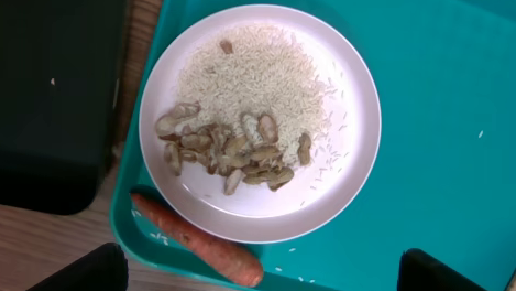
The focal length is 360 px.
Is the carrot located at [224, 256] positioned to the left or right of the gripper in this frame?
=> Going by the photo, left.
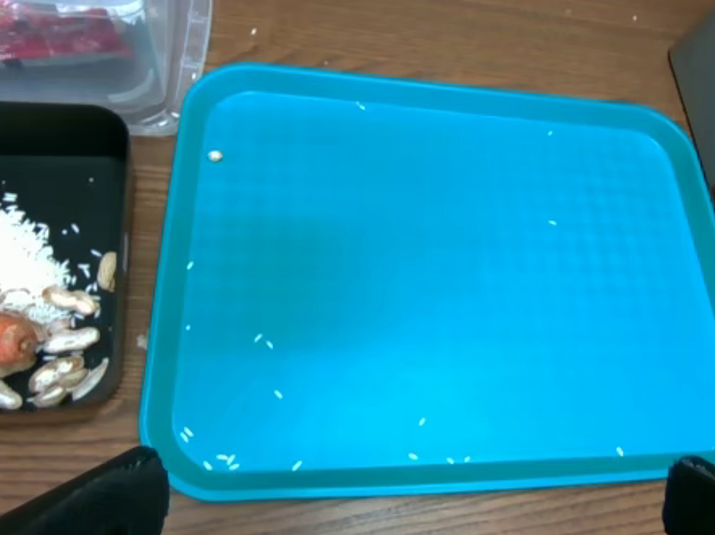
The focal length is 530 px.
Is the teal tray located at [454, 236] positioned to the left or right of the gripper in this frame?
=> Going by the photo, right.
